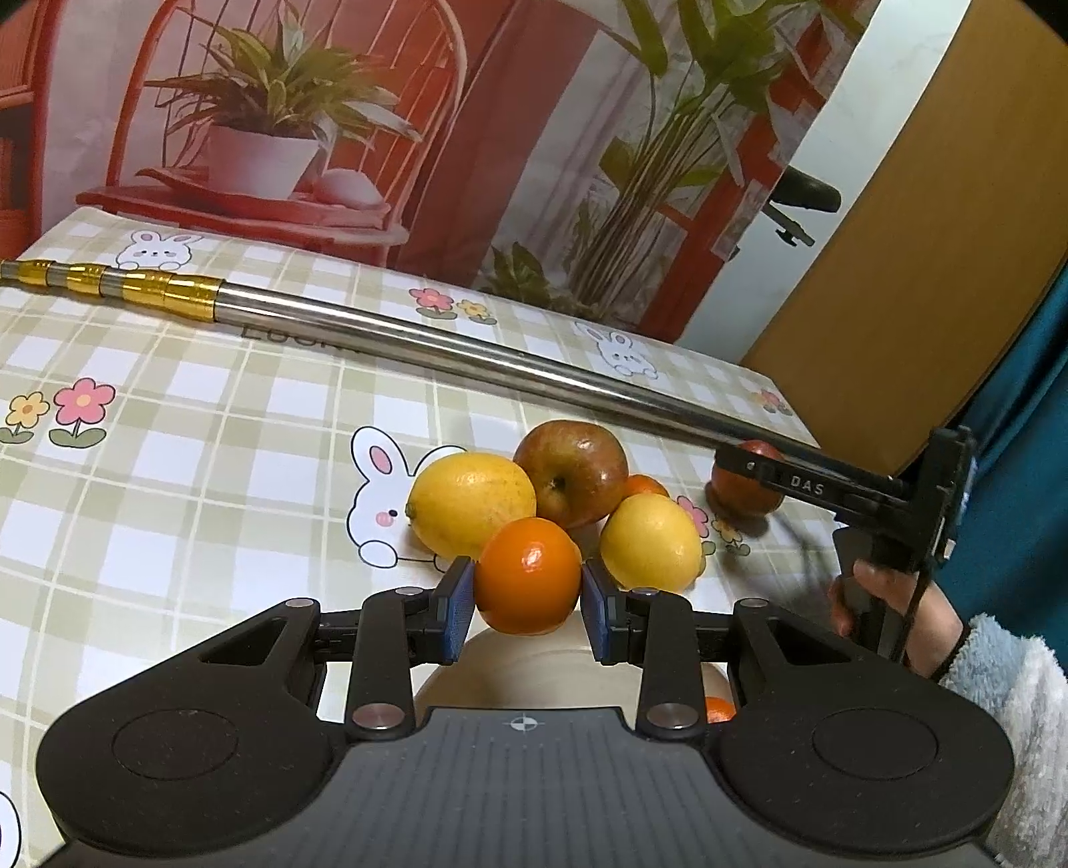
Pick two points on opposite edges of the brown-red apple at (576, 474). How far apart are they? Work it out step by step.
Real size ≈ 6.1 cm
Endpoints: (552, 420), (597, 521)
Size in the image = √((597 − 552)² + (521 − 420)²) = 111 px
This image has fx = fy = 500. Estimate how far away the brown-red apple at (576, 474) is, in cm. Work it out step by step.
Depth = focal length × real size ÷ size in the image = 500 × 6.1 ÷ 111 = 27.5 cm
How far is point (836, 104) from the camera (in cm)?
81.0
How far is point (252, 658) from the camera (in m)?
0.079
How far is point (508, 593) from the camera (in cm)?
13.2
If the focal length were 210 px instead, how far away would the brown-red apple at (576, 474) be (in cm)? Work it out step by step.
Depth = focal length × real size ÷ size in the image = 210 × 6.1 ÷ 111 = 11.5 cm
